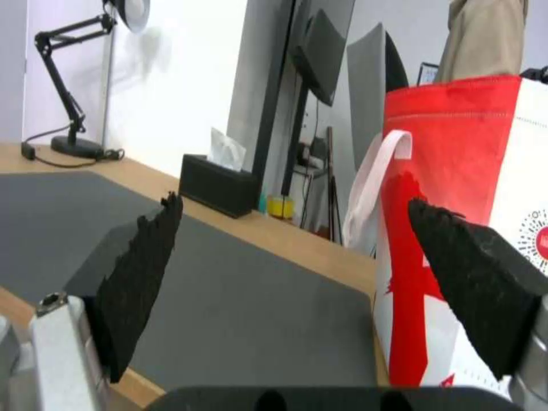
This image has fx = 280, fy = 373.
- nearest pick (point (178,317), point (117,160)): point (178,317)
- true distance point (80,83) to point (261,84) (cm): 73
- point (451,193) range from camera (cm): 26
